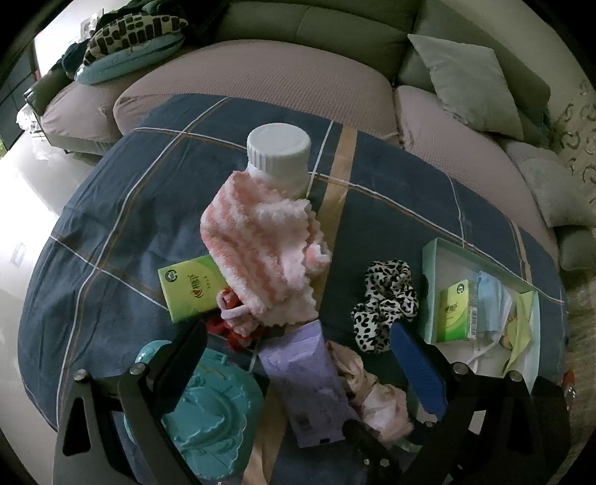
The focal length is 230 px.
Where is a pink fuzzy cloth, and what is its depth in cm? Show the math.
Pixel: (263, 238)
Endpoints: (247, 173), (285, 324)
Apparent span = √((285 − 247)² + (324 − 173)²) = 156 px
Physical span ≈ 13.2 cm
Distance from the camera = focal length × physical span ÷ apparent span = 230 × 13.2 ÷ 156 = 19.5 cm
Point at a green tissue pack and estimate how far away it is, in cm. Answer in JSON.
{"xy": [191, 285], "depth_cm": 17.3}
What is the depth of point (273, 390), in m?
0.172
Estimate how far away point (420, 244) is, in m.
0.253
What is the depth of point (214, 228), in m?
0.184
